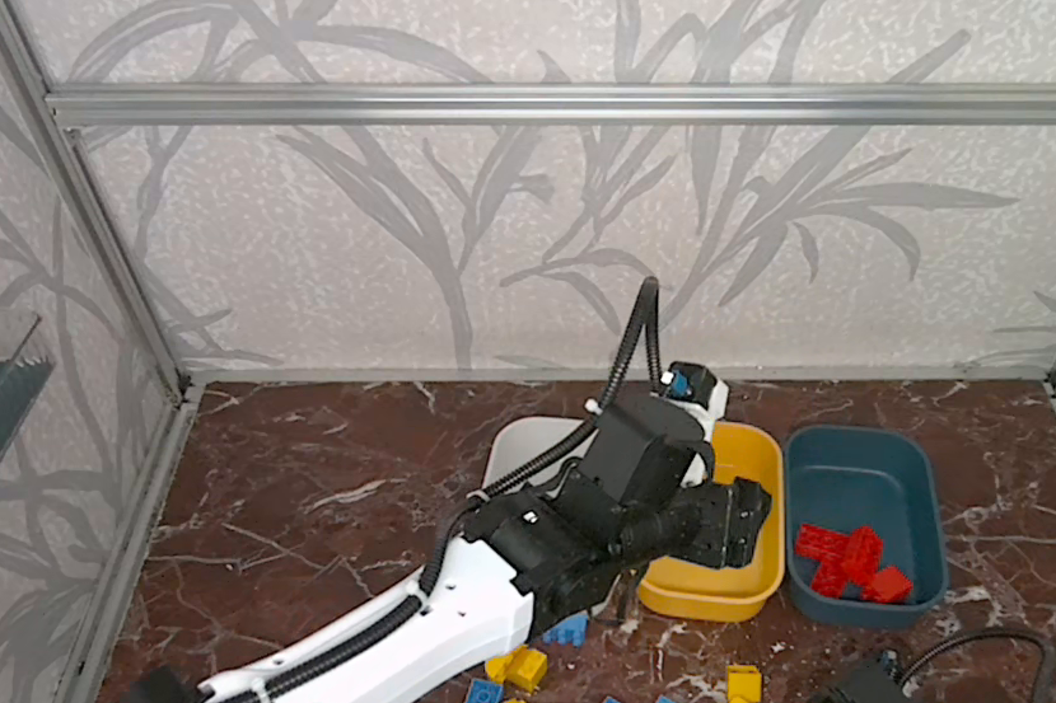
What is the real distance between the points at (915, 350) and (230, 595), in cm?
91.2
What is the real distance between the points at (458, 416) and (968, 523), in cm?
62.9
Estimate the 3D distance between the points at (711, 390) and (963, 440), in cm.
60.6
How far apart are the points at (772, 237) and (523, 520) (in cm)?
67.9
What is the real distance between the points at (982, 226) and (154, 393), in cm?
106.6
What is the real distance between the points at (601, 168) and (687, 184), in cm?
10.1
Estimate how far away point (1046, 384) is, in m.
1.25
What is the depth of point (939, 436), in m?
1.18
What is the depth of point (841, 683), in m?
0.71
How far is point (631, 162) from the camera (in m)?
1.04
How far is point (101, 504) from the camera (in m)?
1.11
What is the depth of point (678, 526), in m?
0.67
